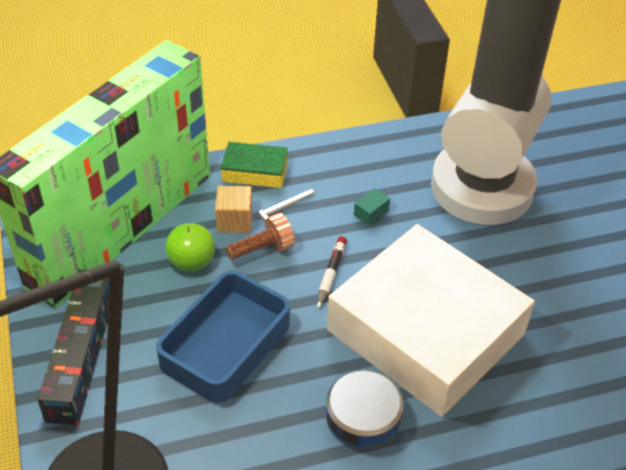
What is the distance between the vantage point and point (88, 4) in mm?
2713

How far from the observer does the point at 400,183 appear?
132.1cm

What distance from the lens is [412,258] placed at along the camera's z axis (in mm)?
1137

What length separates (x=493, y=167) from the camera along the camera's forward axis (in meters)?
1.20

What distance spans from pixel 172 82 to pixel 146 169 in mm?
116

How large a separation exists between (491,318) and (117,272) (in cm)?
47.4

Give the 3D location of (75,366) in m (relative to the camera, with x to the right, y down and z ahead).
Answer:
(-0.263, 0.146, 1.042)

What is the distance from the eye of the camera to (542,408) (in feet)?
3.52

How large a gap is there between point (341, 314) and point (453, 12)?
6.000 feet

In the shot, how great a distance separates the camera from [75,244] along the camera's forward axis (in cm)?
112.9

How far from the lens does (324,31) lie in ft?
8.68

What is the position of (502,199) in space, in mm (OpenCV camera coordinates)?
(253, -47, 1253)

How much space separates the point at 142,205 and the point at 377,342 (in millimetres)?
362

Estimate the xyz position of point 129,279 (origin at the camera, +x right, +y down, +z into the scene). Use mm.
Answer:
(-233, 56, 1190)

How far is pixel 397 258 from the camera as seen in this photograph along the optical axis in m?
1.14

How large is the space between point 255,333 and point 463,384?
255mm

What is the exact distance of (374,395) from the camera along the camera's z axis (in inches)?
40.87
